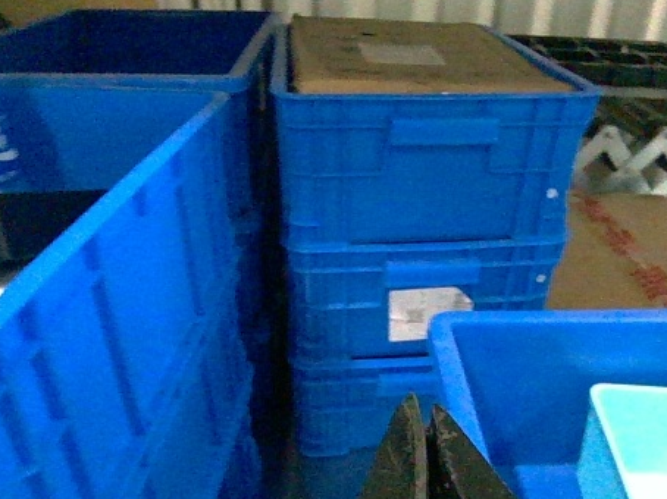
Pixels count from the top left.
Does the spot at (263, 303) fall at a range of less than 2 m from the camera? Return a boolean.
True
Does the spot at (130, 206) fall at a range of less than 0.2 m from the camera? Return a boolean.
False
Does the spot at (18, 239) fall at a range of less than 0.93 m from the camera? Return a boolean.
True
Does the spot at (24, 333) fall at a range of less than 0.17 m from the camera? Return a boolean.
False
Does the spot at (495, 266) fall at a range of less than 0.5 m from the camera? Return a boolean.
False
Does the spot at (350, 242) fall at a range of less than 1.2 m from the camera? Return a boolean.
True
